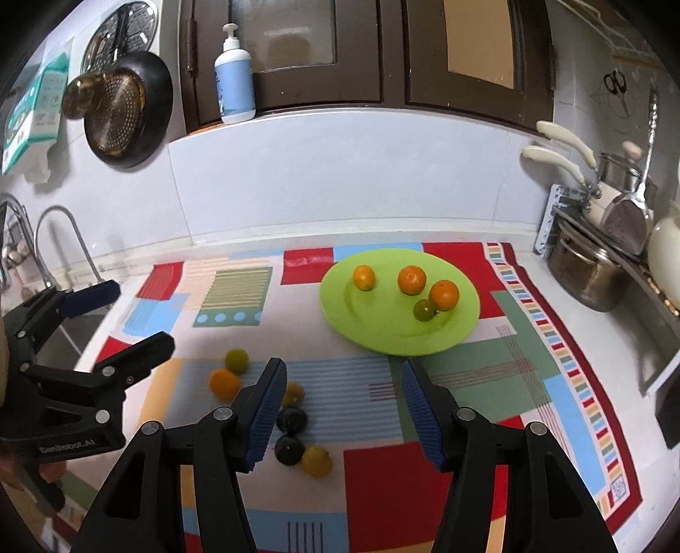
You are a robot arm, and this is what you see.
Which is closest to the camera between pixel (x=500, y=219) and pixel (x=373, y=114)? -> pixel (x=373, y=114)
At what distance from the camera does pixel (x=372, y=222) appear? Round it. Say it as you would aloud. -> forty-three centimetres
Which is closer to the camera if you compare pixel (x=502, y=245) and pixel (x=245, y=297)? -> pixel (x=245, y=297)
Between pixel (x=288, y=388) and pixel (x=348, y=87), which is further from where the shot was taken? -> pixel (x=348, y=87)
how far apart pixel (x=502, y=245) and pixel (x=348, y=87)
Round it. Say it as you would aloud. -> forty centimetres
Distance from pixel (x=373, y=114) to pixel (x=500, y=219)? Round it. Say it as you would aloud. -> thirty-one centimetres
